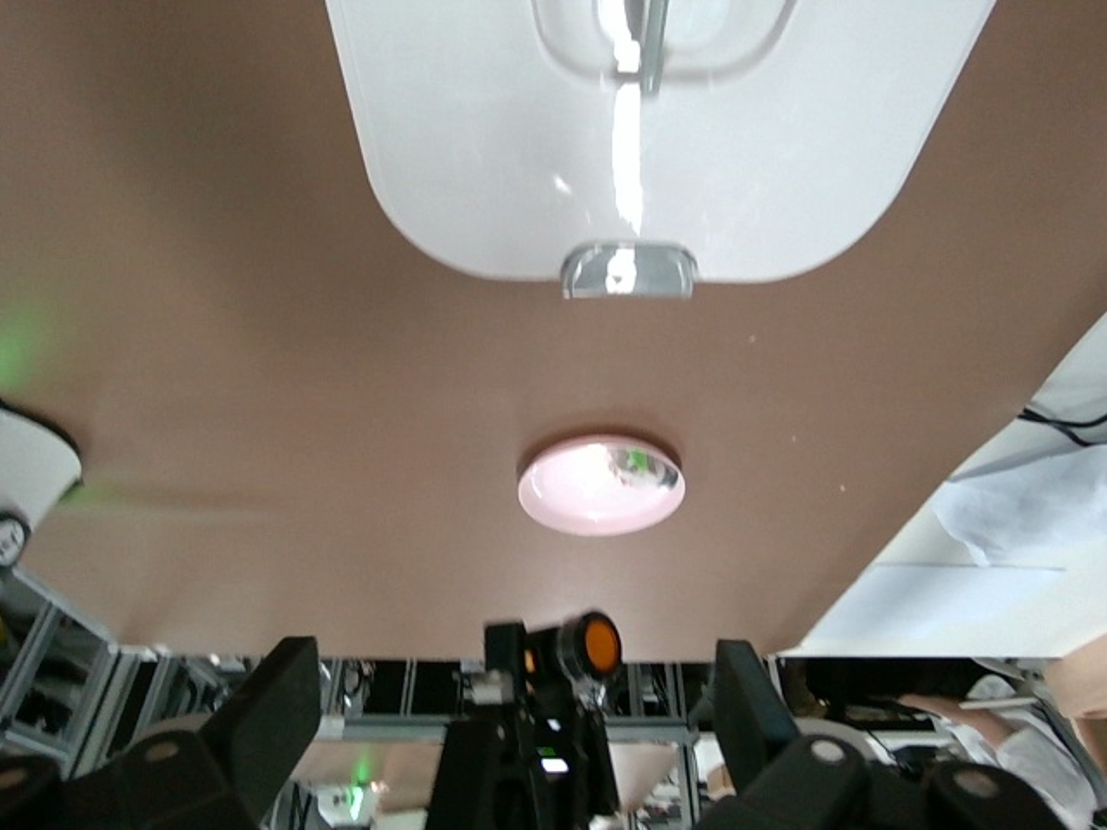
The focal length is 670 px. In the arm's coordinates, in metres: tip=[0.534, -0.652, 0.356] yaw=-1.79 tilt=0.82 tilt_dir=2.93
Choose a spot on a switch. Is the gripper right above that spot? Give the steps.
Switch: pixel (628, 272)
Where the gripper would land: (526, 197)
Gap right in the image ~ 0.047 m
Gap up in the image ~ -0.040 m
Image right, in the arm's axes = (cos(yaw), sin(yaw)) = (cos(-1.79), sin(-1.79)) = (-0.217, -0.976)
Image up, in the arm's axes = (-sin(yaw), cos(yaw)) = (0.976, -0.217)
Move = gap right * image right + gap up * image up = 0.047 * (-0.217, -0.976) + (-0.040) * (0.976, -0.217) = (-0.049, -0.037) m
Target = tip + move = (0.534, -0.652) + (-0.049, -0.037) = (0.485, -0.689) m
Length of the move = sqrt((-0.049)**2 + (-0.037)**2) = 0.061 m
Lined up (within 0.02 m)? 0.061 >= 0.02, so no
